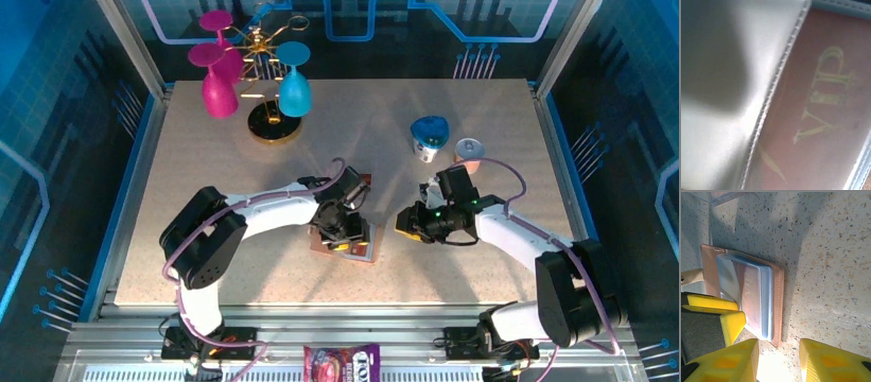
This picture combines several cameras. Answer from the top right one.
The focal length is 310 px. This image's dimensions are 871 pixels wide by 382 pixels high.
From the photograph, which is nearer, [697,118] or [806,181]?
[697,118]

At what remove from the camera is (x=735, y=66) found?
7.3 cm

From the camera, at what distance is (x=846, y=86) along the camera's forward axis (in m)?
0.092

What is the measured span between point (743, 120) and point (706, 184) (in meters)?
0.022

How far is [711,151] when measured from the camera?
3.24 inches

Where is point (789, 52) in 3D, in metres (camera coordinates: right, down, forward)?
(0.003, -0.011, 0.078)

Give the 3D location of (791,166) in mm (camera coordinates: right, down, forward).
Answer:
(5, 22, 96)

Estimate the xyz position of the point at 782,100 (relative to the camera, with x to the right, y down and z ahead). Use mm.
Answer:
(2, 2, 85)

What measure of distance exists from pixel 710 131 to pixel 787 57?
27 millimetres

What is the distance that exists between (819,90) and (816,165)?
0.027 meters

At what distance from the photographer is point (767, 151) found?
3.56 inches

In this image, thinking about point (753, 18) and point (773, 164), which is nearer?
point (753, 18)

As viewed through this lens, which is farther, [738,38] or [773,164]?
[773,164]

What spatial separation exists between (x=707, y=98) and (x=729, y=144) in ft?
0.050

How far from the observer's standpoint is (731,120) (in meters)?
0.080

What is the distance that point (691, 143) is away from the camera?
79 mm

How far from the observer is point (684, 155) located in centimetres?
8.0

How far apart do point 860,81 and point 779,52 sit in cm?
3.0

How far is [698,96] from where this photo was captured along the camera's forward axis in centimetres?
7.4

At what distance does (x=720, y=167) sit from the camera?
0.085m
